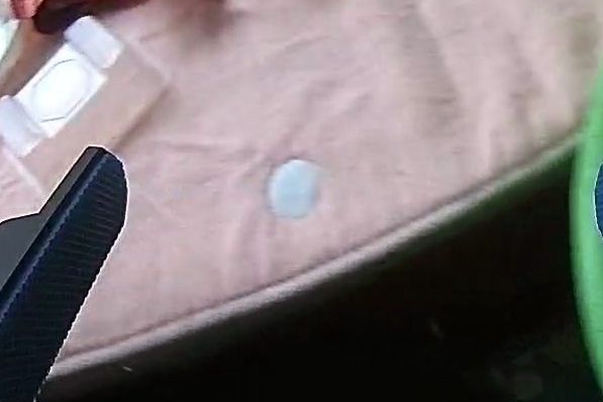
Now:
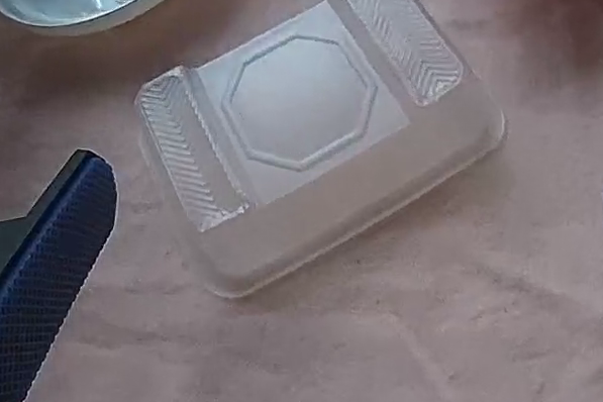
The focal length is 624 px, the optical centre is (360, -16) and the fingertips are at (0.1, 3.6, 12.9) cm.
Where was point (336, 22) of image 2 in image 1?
[71, 51]
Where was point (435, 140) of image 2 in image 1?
[135, 91]
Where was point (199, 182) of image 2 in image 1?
[19, 138]
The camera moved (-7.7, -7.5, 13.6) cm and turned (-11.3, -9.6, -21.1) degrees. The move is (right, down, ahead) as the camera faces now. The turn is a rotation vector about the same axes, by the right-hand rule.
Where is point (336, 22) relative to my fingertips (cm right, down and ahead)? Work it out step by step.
Match in image 1: (71, 51)
Lens distortion: large, but it has little effect on this depth
With the camera's turn undone = (71, 51) rotated by (11.3, 9.6, 21.1) degrees = (203, -155)
Disparity in y = -155 − 22 = -177 px
Pixels from centre = -155 − (-16) = -139 px
Depth = (focal length × move down − pixels from centre × move ahead) / disparity = (624 × (-7.5) − (-139) × 13.6) / (-177) = (-4680 − (-1890.4)) / (-177) = -2789.6 / (-177) = 15.8 cm
Right of the camera = (x − centre x) × depth / focal length = (336 − 360) × 15.8 / 624 = -0.6 cm
Down from the camera = (y − centre y) × depth / focal length = (22 − (-16)) × 15.8 / 624 = 1.0 cm
Offset = (right, down, depth) − fingertips = (-0.6, 1.0, 15.8) − (0.1, 3.6, 12.9) = (-0.7, -2.6, 2.9) cm
If I closed now, would that point be between the fingertips? no
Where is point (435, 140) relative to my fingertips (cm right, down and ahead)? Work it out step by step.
Match in image 1: (135, 91)
Lens distortion: large, but it has little effect on this depth
With the camera's turn undone = (135, 91) rotated by (11.3, 9.6, 21.1) degrees = (246, -98)
Disparity in y = -98 − 140 = -238 px
Pixels from centre = -98 − (-16) = -82 px
Depth = (focal length × move down − pixels from centre × move ahead) / disparity = (624 × (-7.5) − (-82) × 13.6) / (-238) = (-4680 − (-1115.2)) / (-238) = -3564.8 / (-238) = 15.0 cm
Right of the camera ≈ 1.9 cm
Down from the camera ≈ 3.9 cm
Offset = (right, down, depth) − fingertips = (1.9, 3.9, 15.0) − (0.1, 3.6, 12.9) = (1.8, 0.3, 2.1) cm
If I closed now, would that point be between the fingertips? no
